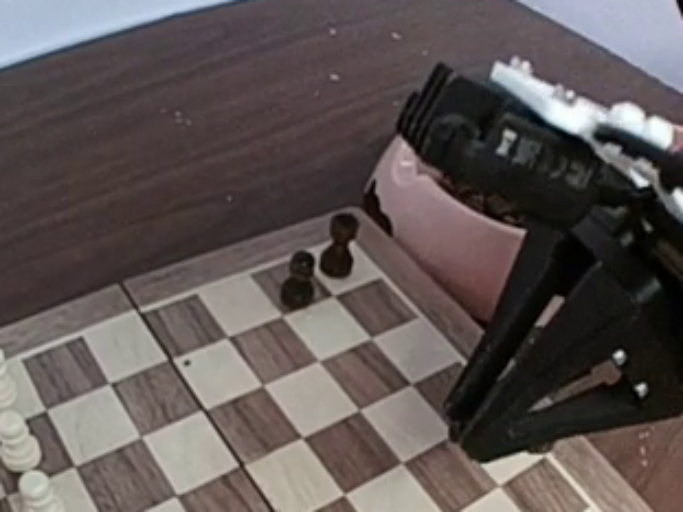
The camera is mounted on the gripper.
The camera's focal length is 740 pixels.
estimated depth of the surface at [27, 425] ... 27.6 centimetres
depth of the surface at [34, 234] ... 39.4 centimetres
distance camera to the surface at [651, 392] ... 22.9 centimetres
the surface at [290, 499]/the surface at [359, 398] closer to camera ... the surface at [290, 499]
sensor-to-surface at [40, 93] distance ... 50.4 centimetres
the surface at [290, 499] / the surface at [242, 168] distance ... 24.9 centimetres
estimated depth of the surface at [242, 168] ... 46.7 centimetres
